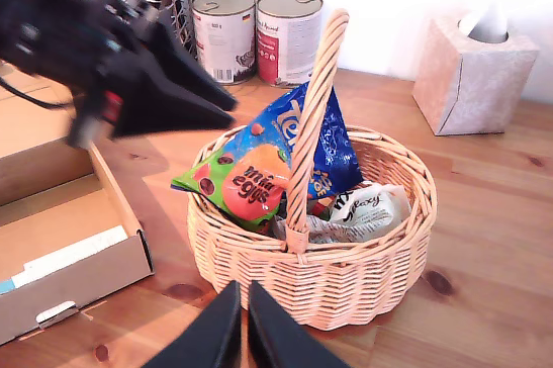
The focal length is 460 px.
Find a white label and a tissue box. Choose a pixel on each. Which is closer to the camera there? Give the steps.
White label: pixel (223, 36), depth ≈ 70.0 cm
Tissue box: pixel (470, 80), depth ≈ 57.1 cm
Compare the depths: 57.1 < 70.0
Closer to the camera: tissue box
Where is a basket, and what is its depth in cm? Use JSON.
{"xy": [332, 286], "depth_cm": 34.7}
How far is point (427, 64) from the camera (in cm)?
64.3
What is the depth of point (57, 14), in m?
0.271
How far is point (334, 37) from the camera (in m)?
0.285
